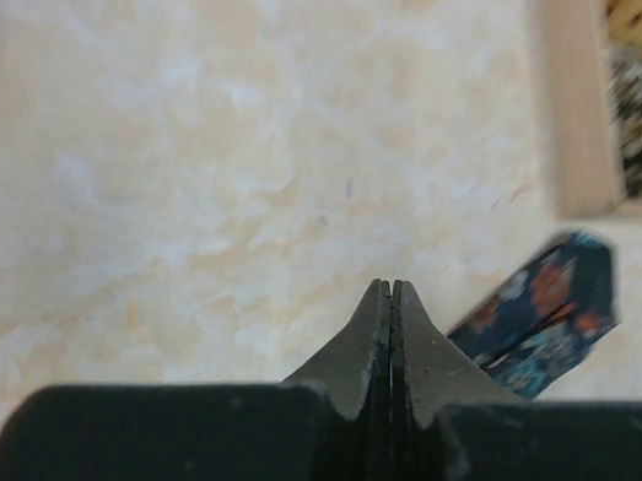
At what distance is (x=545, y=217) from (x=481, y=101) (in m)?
0.094

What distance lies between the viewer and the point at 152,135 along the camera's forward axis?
10.36 inches

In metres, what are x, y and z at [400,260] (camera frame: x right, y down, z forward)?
(0.047, 0.012, 0.308)

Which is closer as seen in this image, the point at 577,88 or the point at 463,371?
the point at 463,371

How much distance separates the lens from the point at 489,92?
0.351 m

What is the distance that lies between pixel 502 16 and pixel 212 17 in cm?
21.0

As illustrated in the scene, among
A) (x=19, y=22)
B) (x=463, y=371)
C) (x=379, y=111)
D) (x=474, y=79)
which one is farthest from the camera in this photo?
(x=474, y=79)

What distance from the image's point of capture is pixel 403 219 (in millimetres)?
312

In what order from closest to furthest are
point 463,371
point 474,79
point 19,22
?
point 463,371 < point 19,22 < point 474,79

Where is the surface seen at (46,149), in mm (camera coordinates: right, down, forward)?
(-118, -40, 245)

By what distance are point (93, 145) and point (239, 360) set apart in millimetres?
120

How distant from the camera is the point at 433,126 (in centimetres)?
32.9

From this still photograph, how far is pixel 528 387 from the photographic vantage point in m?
0.318

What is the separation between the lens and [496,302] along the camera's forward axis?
327 mm

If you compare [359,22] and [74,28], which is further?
[359,22]

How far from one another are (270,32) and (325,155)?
0.240ft

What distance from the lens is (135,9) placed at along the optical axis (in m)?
0.267

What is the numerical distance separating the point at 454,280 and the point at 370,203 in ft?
0.241

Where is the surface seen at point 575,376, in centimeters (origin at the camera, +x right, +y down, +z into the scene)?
(17.8, 9.5, 35.2)

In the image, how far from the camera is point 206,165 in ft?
0.891

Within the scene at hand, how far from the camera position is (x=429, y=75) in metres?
0.332

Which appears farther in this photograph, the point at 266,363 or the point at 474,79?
the point at 474,79

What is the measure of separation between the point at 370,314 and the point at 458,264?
0.218 m
